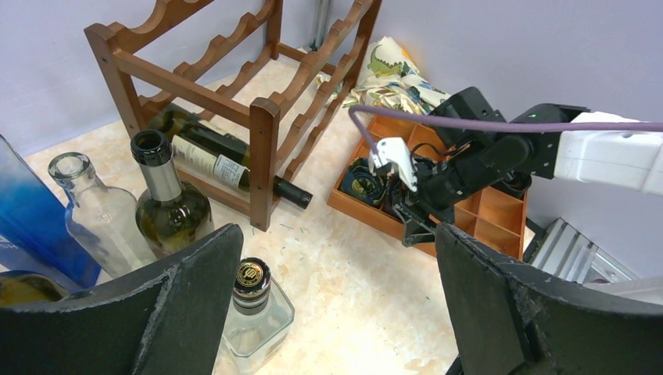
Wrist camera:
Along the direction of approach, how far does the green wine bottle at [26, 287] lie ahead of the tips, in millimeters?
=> approximately 34mm
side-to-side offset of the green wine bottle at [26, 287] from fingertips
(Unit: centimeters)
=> left by 25.7cm
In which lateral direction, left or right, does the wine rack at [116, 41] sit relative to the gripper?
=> left
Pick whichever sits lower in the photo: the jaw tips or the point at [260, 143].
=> the jaw tips
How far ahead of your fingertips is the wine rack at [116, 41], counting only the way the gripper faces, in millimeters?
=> approximately 285mm
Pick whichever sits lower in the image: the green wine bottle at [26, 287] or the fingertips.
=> the green wine bottle at [26, 287]
